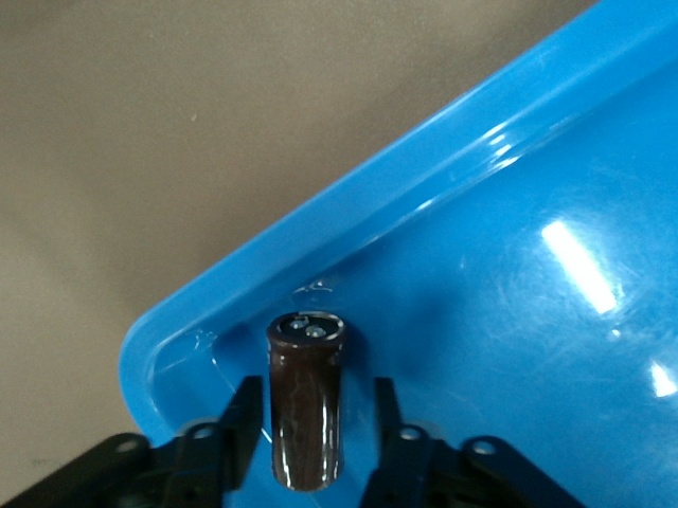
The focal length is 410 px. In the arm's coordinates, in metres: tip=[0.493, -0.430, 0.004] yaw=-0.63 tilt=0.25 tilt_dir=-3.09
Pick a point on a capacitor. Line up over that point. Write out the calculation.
Capacitor: at (305, 397)
Where the gripper would land: (316, 413)
Offset right in the image ~ 0.002 m
Offset up in the image ~ 0.020 m
Image right, in the arm's axes = (cos(yaw), sin(yaw)) = (cos(-0.63), sin(-0.63)) = (0.808, -0.589)
Image up, in the arm's axes = (-sin(yaw), cos(yaw)) = (0.589, 0.808)
Move = offset right * image right + offset up * image up = 0.002 * (0.808, -0.589) + 0.020 * (0.589, 0.808) = (0.013, 0.015) m
New position = tip + move = (0.493, -0.430) + (0.013, 0.015) = (0.506, -0.415) m
Length of the move = sqrt(0.013**2 + 0.015**2) = 0.01985 m
Lined up before moving (within 0.02 m)? 0.01985 < 0.02, so yes
